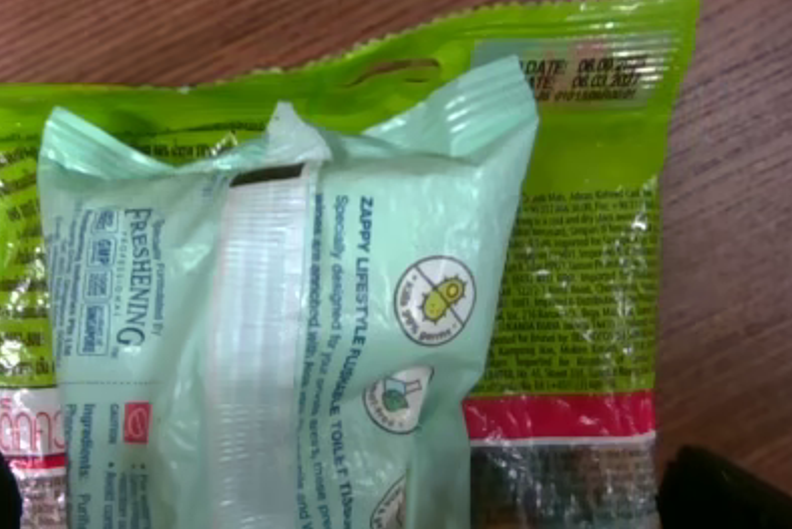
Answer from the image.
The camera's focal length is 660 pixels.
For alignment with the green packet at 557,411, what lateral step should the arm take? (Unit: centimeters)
right 4.2 cm
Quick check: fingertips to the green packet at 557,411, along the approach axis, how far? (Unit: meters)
0.026 m
